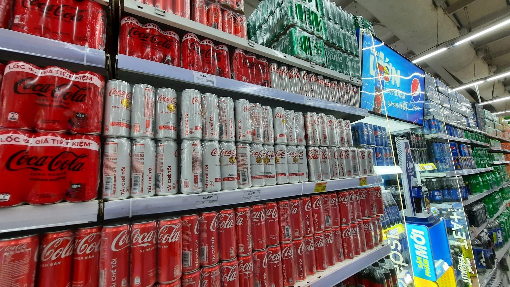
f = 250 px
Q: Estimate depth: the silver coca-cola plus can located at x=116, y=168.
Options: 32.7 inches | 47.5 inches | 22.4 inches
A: 22.4 inches
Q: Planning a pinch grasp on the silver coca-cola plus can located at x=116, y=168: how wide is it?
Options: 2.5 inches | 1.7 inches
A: 2.5 inches
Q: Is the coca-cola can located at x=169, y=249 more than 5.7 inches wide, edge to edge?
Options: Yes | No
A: No
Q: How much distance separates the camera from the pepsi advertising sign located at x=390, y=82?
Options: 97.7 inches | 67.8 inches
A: 67.8 inches
